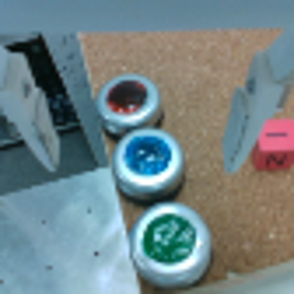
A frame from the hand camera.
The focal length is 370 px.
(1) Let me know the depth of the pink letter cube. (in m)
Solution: Around 0.332 m.
